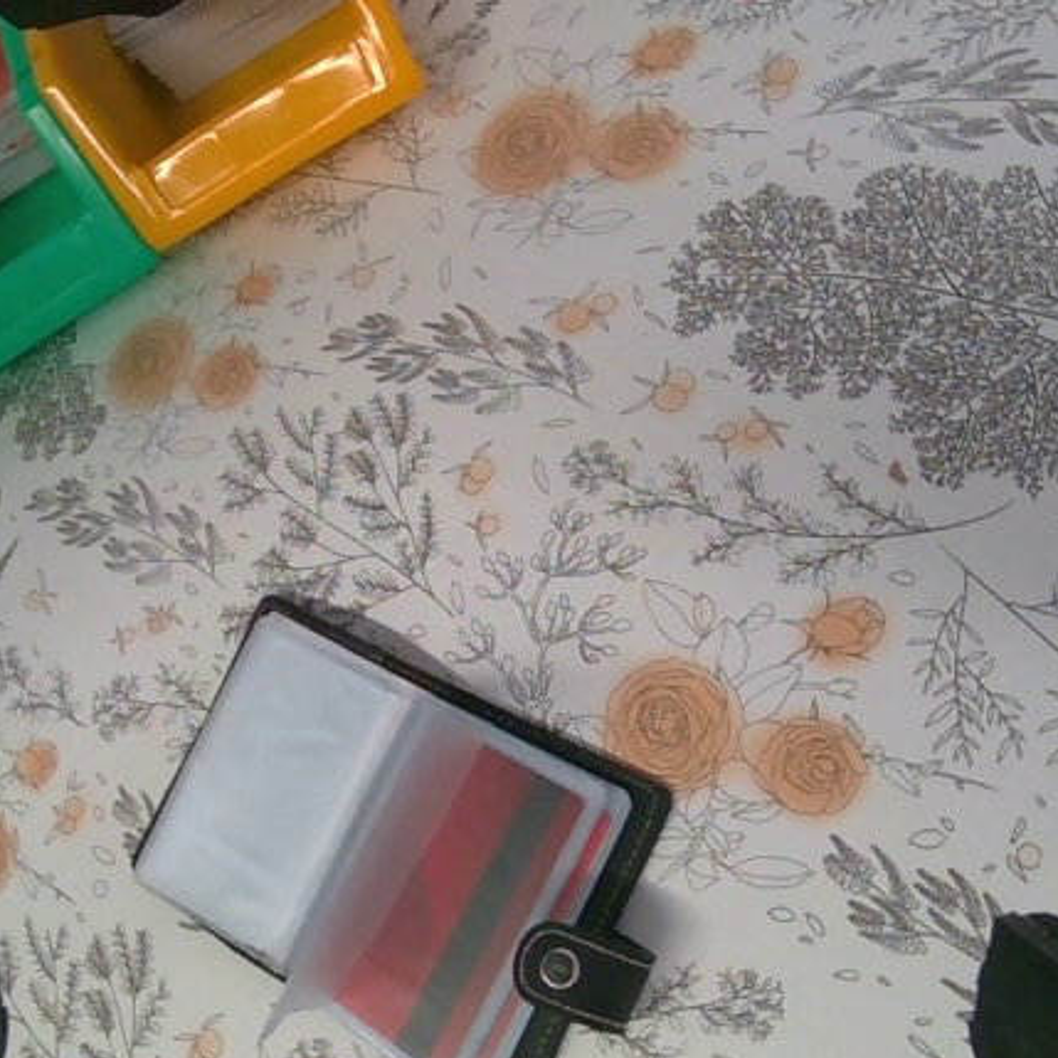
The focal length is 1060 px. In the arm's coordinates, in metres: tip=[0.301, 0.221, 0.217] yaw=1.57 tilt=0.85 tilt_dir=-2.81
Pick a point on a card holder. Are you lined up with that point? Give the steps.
Card holder: pixel (437, 832)
Where the gripper would land, going straight down: (784, 982)
Gap right in the picture ≈ -0.092 m
Gap up in the picture ≈ 0.041 m
Picture right, in the arm's axes = (cos(yaw), sin(yaw)) = (cos(1.57), sin(1.57)) = (0.001, 1.000)
Picture up, in the arm's axes = (-sin(yaw), cos(yaw)) = (-1.000, 0.001)
Move = gap right * picture right + gap up * picture up = -0.092 * (0.001, 1.000) + 0.041 * (-1.000, 0.001) = (-0.041, -0.092) m
Goal = tip + move = (0.301, 0.221) + (-0.041, -0.092) = (0.260, 0.129) m
Distance to move = sqrt((-0.041)^2 + (-0.092)^2) = 0.101 m
Lined up (within 0.02 m)? 0.101 >= 0.02, so no
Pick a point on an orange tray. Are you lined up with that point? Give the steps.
Orange tray: pixel (183, 154)
Where the gripper would land, going straight down: (784, 982)
Gap right in the picture ≈ -0.180 m
Gap up in the picture ≈ 0.284 m
Picture right, in the arm's axes = (cos(yaw), sin(yaw)) = (cos(1.57), sin(1.57)) = (0.001, 1.000)
Picture up, in the arm's axes = (-sin(yaw), cos(yaw)) = (-1.000, 0.001)
Move = gap right * picture right + gap up * picture up = -0.180 * (0.001, 1.000) + 0.284 * (-1.000, 0.001) = (-0.284, -0.180) m
Goal = tip + move = (0.301, 0.221) + (-0.284, -0.180) = (0.017, 0.041) m
Distance to move = sqrt((-0.284)^2 + (-0.180)^2) = 0.336 m
Lined up (within 0.02 m)? 0.336 >= 0.02, so no
